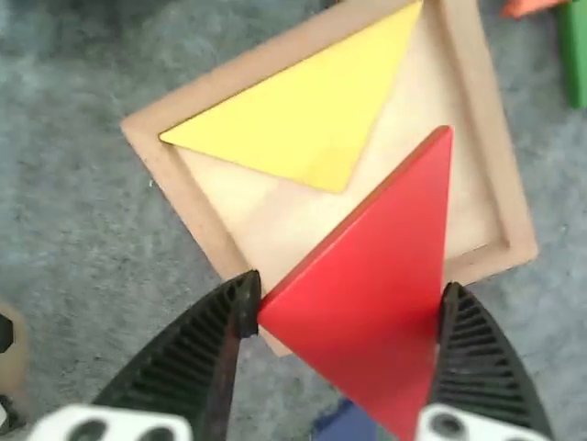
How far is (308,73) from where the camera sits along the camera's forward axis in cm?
15.3

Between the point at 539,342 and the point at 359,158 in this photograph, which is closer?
the point at 359,158

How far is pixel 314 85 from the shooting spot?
0.15m

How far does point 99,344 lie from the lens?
0.675 ft

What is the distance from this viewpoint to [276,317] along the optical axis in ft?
0.38

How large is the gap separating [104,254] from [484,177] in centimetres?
16.8

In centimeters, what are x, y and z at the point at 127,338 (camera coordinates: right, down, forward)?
(-8.0, 6.0, 20.6)

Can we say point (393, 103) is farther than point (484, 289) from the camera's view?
No

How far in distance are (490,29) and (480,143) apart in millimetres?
43

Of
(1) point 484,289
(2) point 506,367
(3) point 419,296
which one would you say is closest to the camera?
(2) point 506,367

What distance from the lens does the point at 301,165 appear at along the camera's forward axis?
16.7cm

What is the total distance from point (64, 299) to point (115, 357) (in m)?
0.04

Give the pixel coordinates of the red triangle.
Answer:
(371,294)

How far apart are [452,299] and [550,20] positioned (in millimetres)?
122

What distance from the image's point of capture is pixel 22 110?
155 mm

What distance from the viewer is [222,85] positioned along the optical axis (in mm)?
151

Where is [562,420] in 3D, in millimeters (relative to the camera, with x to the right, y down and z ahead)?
(177, 132, 267)

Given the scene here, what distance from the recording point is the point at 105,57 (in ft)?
0.49
